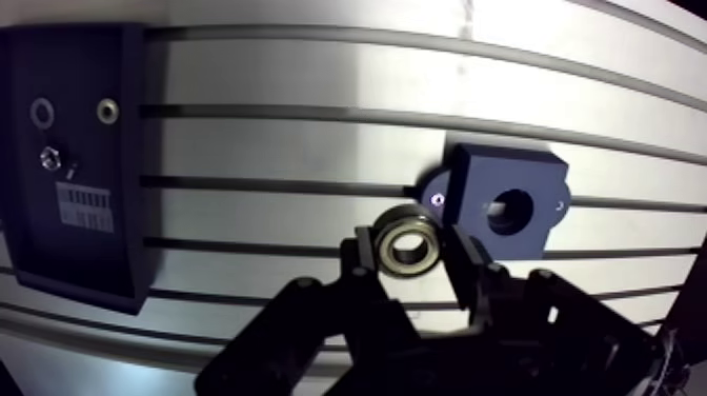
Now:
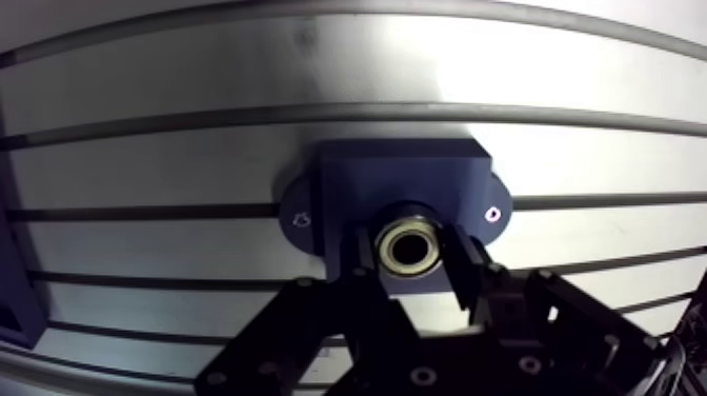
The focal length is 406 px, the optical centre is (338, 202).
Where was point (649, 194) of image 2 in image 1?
[655, 203]
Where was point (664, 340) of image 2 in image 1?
[655, 328]
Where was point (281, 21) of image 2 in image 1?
[448, 54]
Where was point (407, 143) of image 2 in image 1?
[517, 151]
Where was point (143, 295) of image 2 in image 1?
[272, 262]
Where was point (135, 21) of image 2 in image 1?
[329, 28]
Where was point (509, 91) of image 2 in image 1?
[578, 122]
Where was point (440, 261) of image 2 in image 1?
moved
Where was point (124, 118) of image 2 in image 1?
[302, 105]
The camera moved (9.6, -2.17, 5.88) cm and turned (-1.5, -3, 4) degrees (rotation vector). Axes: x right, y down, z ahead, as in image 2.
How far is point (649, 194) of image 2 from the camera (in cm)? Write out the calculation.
In image 1: (655, 203)
Lens distortion: too large to triangulate
Depth by eye ≈ 20.9 cm
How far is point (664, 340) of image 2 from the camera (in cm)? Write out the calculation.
In image 1: (655, 328)
Lens distortion: too large to triangulate
Depth by eye ≈ 27.9 cm
